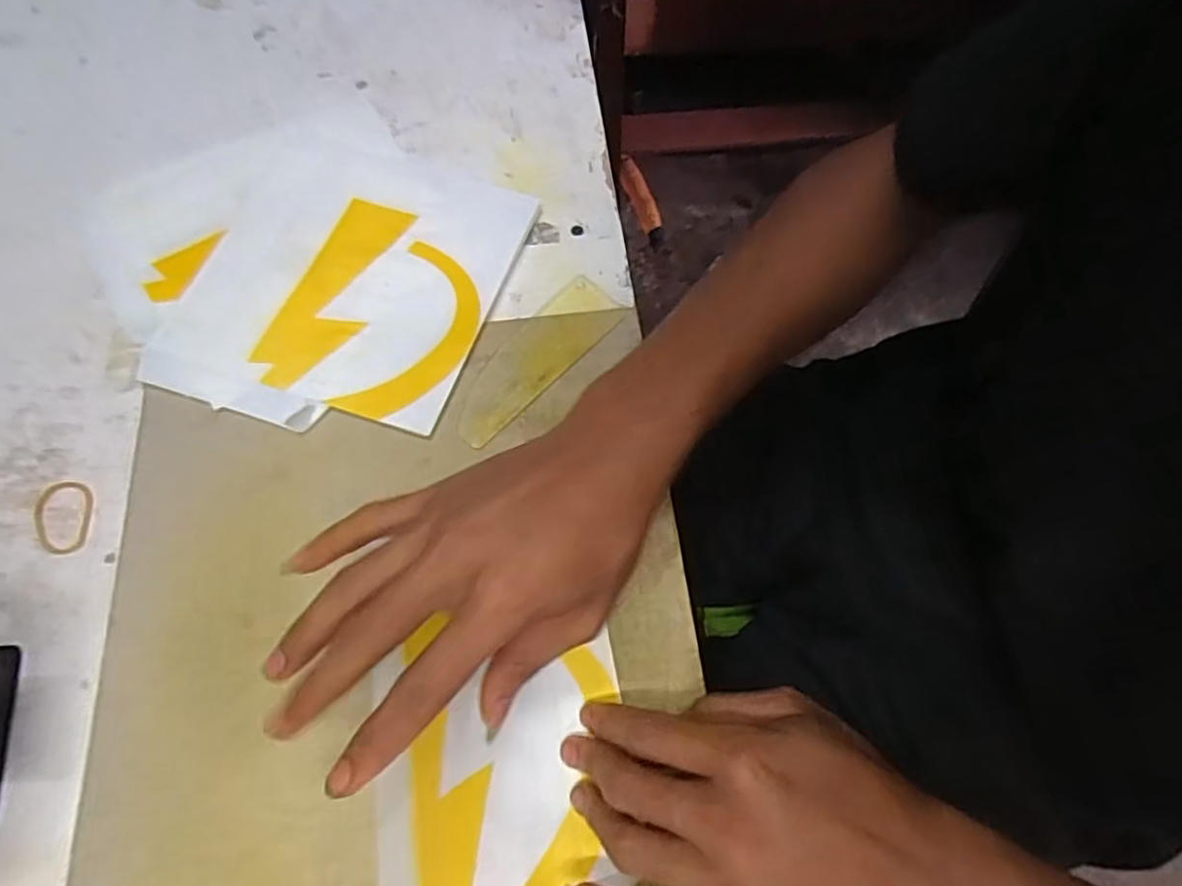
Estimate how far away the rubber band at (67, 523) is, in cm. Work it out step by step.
Opposite edges: (63, 480), (63, 557)
Actual span ≈ 3.9 cm
Apparent span = 557 − 480 = 77 px
Focal length ≈ 690 px
Distance = focal length × actual span / apparent span = 690 × 3.9 / 77 = 34.9 cm
